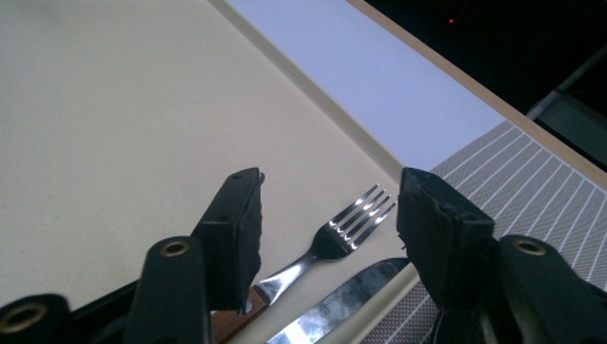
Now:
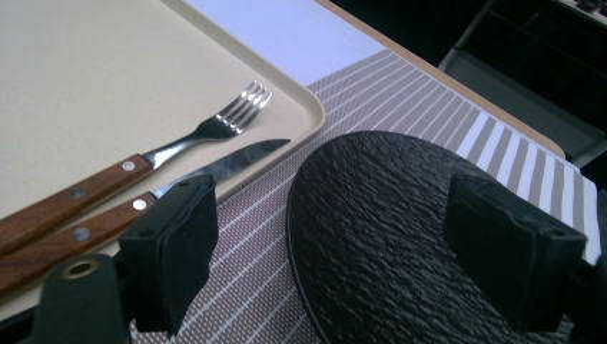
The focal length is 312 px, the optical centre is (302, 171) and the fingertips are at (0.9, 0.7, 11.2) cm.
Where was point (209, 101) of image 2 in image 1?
[322, 200]
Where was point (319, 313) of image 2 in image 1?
out of view
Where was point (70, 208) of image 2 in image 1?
out of view
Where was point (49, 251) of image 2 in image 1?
out of view
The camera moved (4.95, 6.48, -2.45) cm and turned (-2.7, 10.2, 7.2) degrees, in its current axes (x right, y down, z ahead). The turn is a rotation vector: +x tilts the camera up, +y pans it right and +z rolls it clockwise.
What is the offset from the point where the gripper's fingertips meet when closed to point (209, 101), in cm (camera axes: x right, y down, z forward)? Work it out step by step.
Match in image 1: (322, 200)
Lens distortion: small
Corrected for the turn = (322, 200) rotated by (2.7, -10.2, -7.2) degrees = (269, 186)
Disparity in y = 186 - 101 = 85 px
Pixels from centre = 186 - 171 = 15 px
Depth = (focal length × move down - pixels from centre × move ahead) / disparity = (312 × 6.48 - 15 × (-2.45)) / 85 = (2021.76 - (-36.75)) / 85 = 2058.51 / 85 = 24.2 cm
Right of the camera = (x - centre x) × depth / focal length = (209 - 302) × 24.2 / 312 = -7.2 cm
Down from the camera = (y - centre y) × depth / focal length = (101 - 171) × 24.2 / 312 = -5.4 cm
From the fingertips = (right, down, depth) - fingertips = (-7.2, -5.4, 24.2) - (0.9, 0.7, 11.2) = (-8.1, -6.1, 13.0) cm
Would the fingertips close on that exact spot? no
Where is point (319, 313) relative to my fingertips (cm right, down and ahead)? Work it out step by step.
Match in image 1: out of view, so can't triangulate
Estimated depth ≈ 14.0 cm
Right of the camera = (x - centre x) × depth / focal length = (319 - 302) × 14.0 / 312 = 0.8 cm
Down from the camera = (y - centre y) × depth / focal length = (313 - 171) × 14.0 / 312 = 6.4 cm
From the fingertips = (right, down, depth) - fingertips = (0.8, 6.4, 14.0) - (0.9, 0.7, 11.2) = (-0.1, 5.7, 2.8) cm
Would the fingertips close on that exact spot? no
